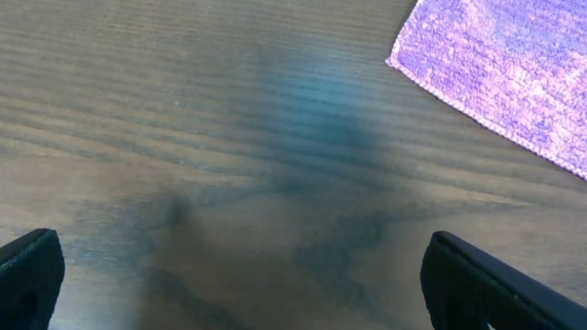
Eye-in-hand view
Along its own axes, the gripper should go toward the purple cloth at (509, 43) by 15.8 centimeters right and 0.8 centimeters up.
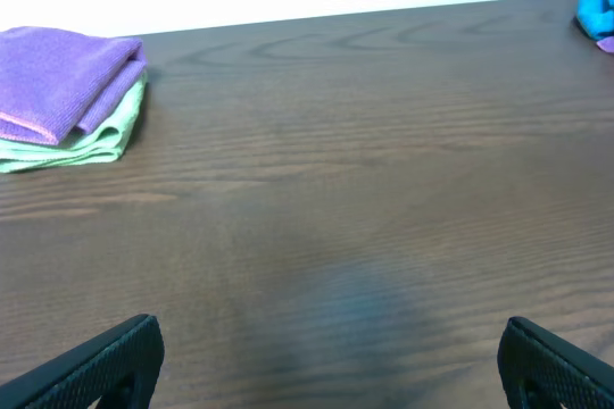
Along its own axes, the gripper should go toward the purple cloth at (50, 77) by 25.0 centimeters left and 3.1 centimeters up.
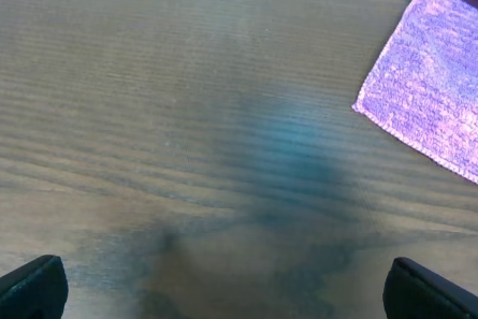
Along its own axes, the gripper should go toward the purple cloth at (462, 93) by 15.8 centimeters right and 0.7 centimeters up.
